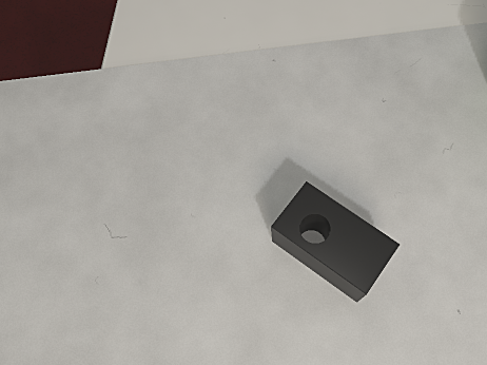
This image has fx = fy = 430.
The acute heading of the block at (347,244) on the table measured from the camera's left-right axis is 38°.
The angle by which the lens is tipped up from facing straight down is 24°.
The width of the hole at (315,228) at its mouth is 0.017 meters.
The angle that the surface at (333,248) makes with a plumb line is 90°.
